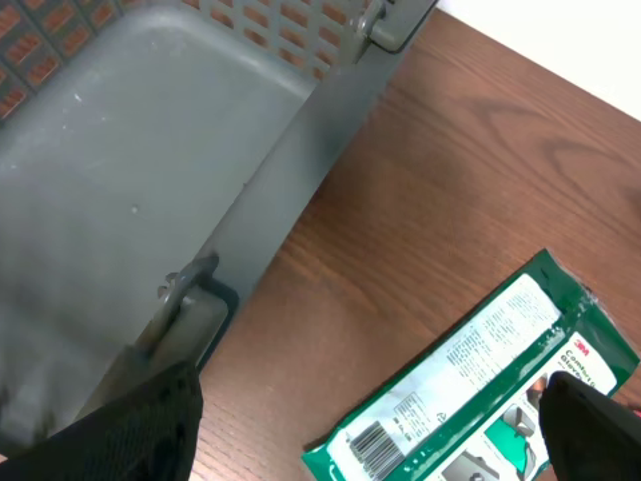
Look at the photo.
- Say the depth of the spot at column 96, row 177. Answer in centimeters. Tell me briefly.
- Around 38.4 centimetres.
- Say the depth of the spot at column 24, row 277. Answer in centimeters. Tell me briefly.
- Around 35.8 centimetres.
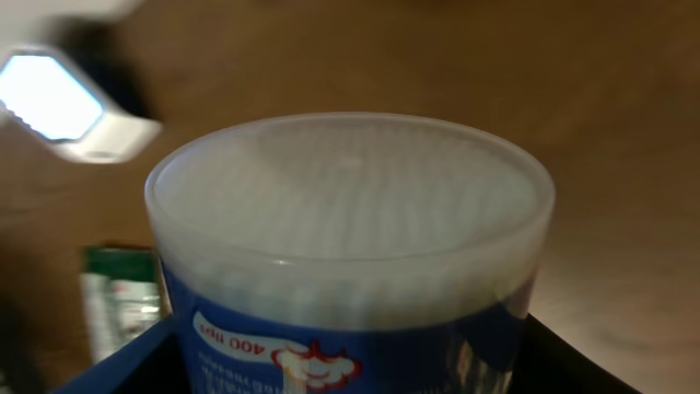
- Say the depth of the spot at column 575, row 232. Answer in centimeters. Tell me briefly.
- Around 32.4 centimetres.
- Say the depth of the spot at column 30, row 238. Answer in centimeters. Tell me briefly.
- Around 53.9 centimetres.
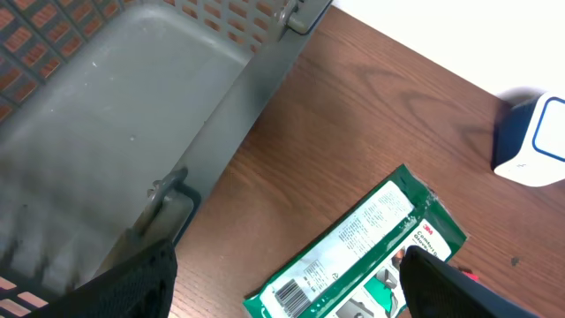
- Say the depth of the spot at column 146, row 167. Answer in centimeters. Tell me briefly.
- Around 35.5 centimetres.
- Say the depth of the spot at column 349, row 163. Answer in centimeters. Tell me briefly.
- Around 42.3 centimetres.
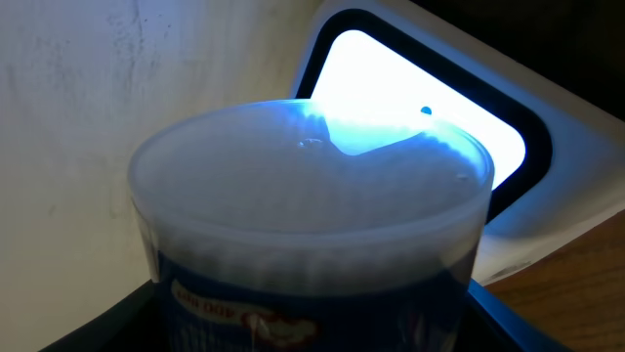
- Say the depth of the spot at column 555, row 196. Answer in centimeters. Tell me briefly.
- Around 9.9 centimetres.
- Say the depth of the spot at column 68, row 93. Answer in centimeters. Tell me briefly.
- Around 13.3 centimetres.
